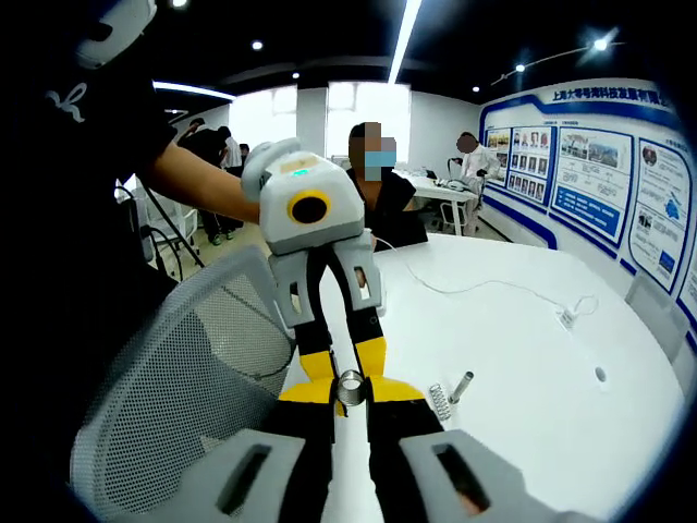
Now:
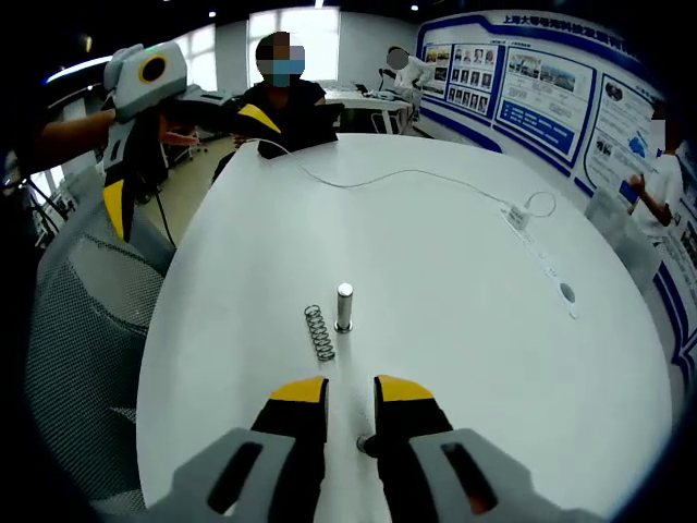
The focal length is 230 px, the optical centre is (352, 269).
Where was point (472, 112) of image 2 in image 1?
[530, 200]
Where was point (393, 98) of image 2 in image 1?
[462, 189]
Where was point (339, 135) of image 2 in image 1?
[429, 236]
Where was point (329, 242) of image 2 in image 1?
[439, 339]
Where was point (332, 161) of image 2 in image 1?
[429, 265]
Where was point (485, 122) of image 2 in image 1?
[541, 210]
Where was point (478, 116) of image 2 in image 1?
[536, 204]
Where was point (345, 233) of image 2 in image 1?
[450, 333]
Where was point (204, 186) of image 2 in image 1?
hidden
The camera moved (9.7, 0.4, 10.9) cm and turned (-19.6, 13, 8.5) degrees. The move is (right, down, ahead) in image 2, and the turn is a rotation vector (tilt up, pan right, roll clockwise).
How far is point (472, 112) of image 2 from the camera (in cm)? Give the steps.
Same point in image 1: (530, 200)
Lens distortion: too large to triangulate
Depth by eye ≈ 222.6 cm
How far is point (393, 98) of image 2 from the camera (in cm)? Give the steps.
Same point in image 1: (462, 189)
Lens distortion: too large to triangulate
Depth by eye ≈ 170.4 cm
